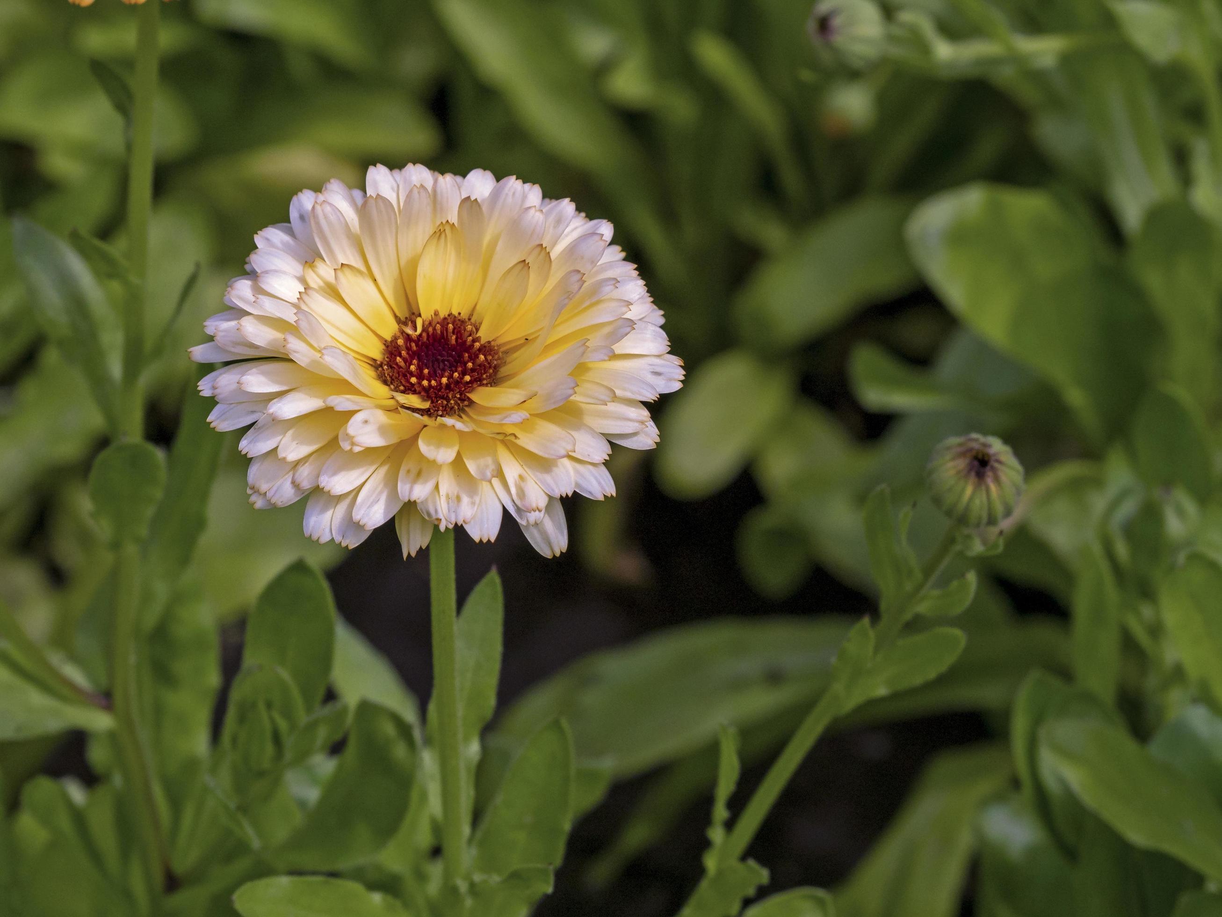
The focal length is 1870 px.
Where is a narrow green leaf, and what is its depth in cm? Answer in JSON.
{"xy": [182, 503], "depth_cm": 28.3}
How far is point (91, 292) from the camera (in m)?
0.276
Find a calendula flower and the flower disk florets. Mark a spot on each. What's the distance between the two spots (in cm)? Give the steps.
Calendula flower: at (437, 360), depth ≈ 23.3 cm
Flower disk florets: at (439, 362), depth ≈ 23.3 cm
Gap in the image plane ≈ 0.0 cm
Depth gap = 23.3 - 23.3 = 0.0 cm
Total distance = sqrt(gap in the image plane^2 + depth gap^2) = sqrt(0.0^2 + 0.0^2) = 0.0 cm
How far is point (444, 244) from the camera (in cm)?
22.9
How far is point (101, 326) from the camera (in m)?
0.275
